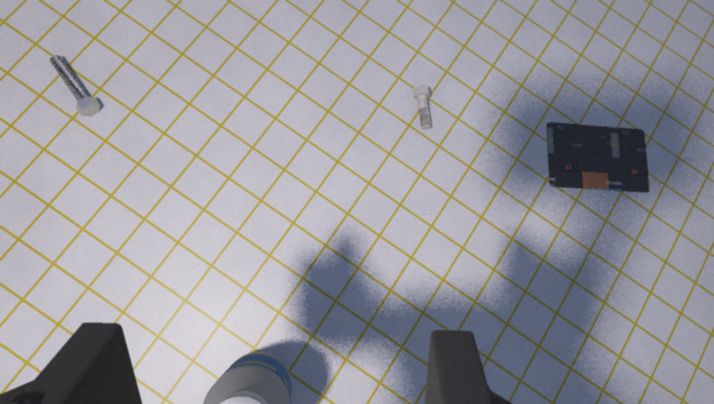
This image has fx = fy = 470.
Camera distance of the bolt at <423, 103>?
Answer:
Approximately 36.0 cm.
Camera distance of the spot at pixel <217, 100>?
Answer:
Approximately 35.0 cm.
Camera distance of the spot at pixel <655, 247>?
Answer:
Approximately 37.2 cm.
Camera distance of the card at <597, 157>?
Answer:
Approximately 38.0 cm.
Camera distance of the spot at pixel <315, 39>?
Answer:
Approximately 37.0 cm.
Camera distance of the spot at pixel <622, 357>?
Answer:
Approximately 35.1 cm.
